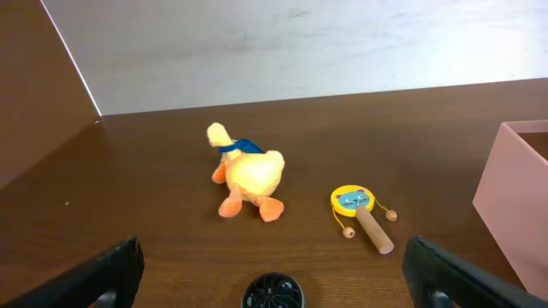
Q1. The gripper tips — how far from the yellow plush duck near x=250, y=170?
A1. About 0.24 metres from the yellow plush duck near x=250, y=170.

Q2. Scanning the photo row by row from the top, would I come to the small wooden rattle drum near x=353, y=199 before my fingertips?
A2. Yes.

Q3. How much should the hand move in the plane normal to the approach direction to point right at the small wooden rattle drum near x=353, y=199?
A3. The alignment correction needed for the small wooden rattle drum near x=353, y=199 in the end effector's frame is 0.09 metres to the right and 0.12 metres down.

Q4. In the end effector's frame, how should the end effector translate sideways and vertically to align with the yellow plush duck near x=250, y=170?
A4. In the end effector's frame, pointing the fingers straight at the yellow plush duck near x=250, y=170 calls for a shift of 0.03 metres to the left and 0.09 metres down.

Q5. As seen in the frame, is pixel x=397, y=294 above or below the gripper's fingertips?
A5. Pixel x=397, y=294 appears below the gripper's fingertips in the frame.

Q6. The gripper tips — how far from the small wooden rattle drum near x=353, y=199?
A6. About 0.25 metres from the small wooden rattle drum near x=353, y=199.

